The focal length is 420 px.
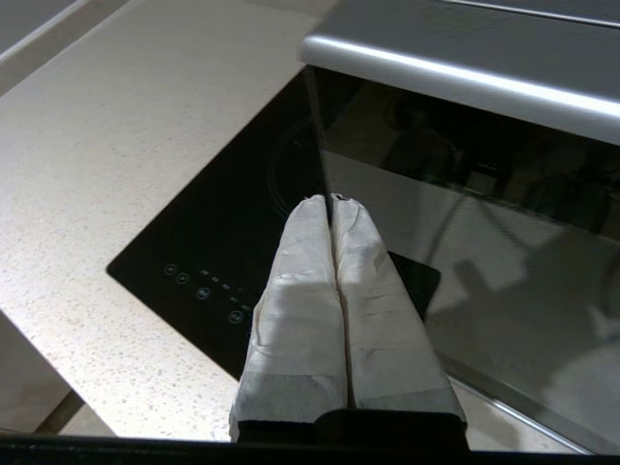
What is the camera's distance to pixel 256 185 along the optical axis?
46.2 cm

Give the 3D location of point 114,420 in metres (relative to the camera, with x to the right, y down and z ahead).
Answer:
(-0.172, 0.165, 0.353)

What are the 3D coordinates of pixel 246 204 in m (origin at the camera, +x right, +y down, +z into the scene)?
(-0.070, -0.031, 0.450)

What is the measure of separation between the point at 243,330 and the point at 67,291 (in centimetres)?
21.2

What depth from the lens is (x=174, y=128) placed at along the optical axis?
545 millimetres

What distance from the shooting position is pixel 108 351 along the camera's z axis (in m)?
0.389

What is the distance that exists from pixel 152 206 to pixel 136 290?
0.356 feet

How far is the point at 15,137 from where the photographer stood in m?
0.595

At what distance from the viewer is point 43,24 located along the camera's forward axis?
0.693 metres

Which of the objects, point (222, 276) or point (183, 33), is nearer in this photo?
point (222, 276)

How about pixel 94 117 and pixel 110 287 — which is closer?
pixel 110 287

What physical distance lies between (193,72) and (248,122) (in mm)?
157

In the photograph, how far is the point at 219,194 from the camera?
1.529ft

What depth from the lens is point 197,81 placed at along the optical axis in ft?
1.935

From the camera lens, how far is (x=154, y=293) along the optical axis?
412 mm

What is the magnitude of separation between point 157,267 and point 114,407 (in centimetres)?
13.9

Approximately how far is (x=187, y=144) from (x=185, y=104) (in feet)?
0.265

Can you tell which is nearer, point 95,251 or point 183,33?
point 95,251

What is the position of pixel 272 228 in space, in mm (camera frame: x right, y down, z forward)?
(-39, -4, 426)

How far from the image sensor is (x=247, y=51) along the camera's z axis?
1.999ft

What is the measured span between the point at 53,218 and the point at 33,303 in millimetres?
114
